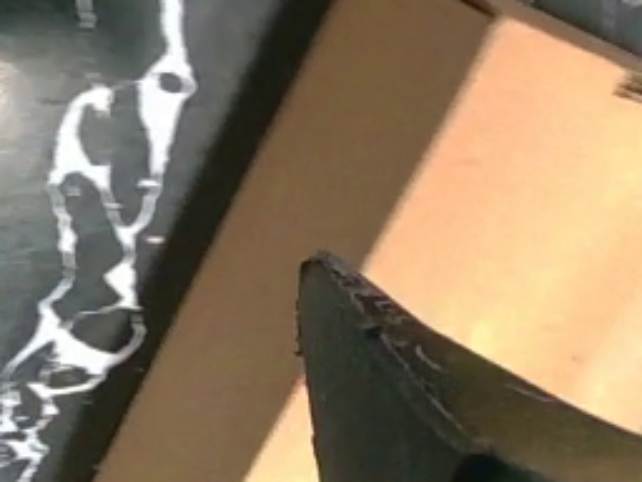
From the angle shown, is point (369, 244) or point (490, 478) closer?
point (490, 478)

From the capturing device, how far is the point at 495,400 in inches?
3.73

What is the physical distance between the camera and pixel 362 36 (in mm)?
194

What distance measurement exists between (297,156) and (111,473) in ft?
0.310

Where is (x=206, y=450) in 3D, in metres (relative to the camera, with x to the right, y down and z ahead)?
(-0.024, 0.043, 0.206)

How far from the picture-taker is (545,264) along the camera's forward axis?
196 mm

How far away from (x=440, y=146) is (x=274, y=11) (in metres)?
0.053

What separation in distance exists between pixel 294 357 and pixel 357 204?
31 mm

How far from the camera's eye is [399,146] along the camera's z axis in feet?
0.580

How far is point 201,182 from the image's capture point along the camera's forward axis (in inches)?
8.48

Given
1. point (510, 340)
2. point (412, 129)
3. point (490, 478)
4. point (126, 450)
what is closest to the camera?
point (490, 478)

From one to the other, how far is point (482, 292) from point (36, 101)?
94 mm

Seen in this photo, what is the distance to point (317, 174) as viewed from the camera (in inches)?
7.75

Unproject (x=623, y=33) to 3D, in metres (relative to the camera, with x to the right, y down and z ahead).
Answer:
(0.071, -0.050, 0.244)

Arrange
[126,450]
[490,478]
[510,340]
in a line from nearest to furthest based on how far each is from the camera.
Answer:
[490,478], [510,340], [126,450]

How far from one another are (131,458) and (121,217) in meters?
0.060

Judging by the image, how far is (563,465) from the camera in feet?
0.251

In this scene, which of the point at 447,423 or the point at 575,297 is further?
the point at 575,297

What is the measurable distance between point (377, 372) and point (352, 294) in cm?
2.4

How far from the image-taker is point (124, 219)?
21.2 cm

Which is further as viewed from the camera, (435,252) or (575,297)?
(575,297)

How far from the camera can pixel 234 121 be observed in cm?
21.1

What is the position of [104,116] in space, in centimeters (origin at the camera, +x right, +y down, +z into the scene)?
(-4.5, -2.6, 19.7)
